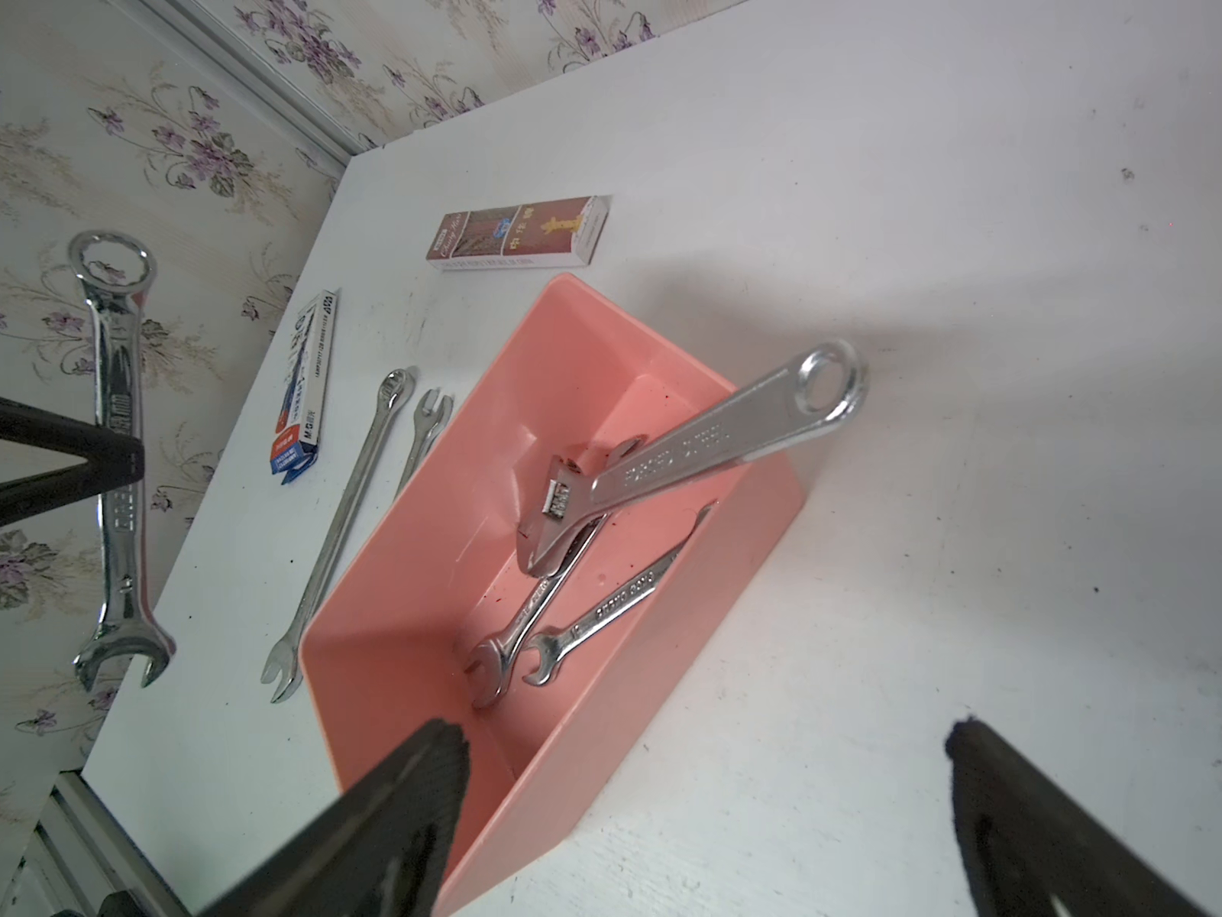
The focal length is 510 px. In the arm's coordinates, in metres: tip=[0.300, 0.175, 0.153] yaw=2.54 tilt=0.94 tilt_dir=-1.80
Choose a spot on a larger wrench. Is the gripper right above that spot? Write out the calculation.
Larger wrench: pixel (772, 415)
Where the gripper would land: (849, 712)
Error right in the image ≈ 0.004 m
Error up in the image ≈ 0.085 m
Image right, in the arm's axes = (cos(yaw), sin(yaw)) = (cos(2.54), sin(2.54)) = (-0.824, 0.566)
Image up, in the arm's axes = (-sin(yaw), cos(yaw)) = (-0.566, -0.824)
Move = error right × image right + error up × image up = 0.004 × (-0.824, 0.566) + 0.085 × (-0.566, -0.824) = (-0.051, -0.068) m
Goal = tip + move = (0.300, 0.175) + (-0.051, -0.068) = (0.249, 0.107) m
Length of the move = √((-0.051)² + (-0.068)²) = 0.085 m
Lined up (within 0.02 m)? 0.085 ≥ 0.02, so no
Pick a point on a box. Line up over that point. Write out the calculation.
Box: pixel (543, 234)
Where the gripper would land: (849, 712)
Error right in the image ≈ -0.198 m
Error up in the image ≈ 0.314 m
Image right, in the arm's axes = (cos(yaw), sin(yaw)) = (cos(2.54), sin(2.54)) = (-0.824, 0.566)
Image up, in the arm's axes = (-sin(yaw), cos(yaw)) = (-0.566, -0.824)
Move = error right × image right + error up × image up = -0.198 × (-0.824, 0.566) + 0.314 × (-0.566, -0.824) = (-0.015, -0.371) m
Goal = tip + move = (0.300, 0.175) + (-0.015, -0.371) = (0.285, -0.196) m
Length of the move = √((-0.015)² + (-0.371)²) = 0.371 m
Already lined up (within 0.02 m)? 0.371 ≥ 0.02, so no
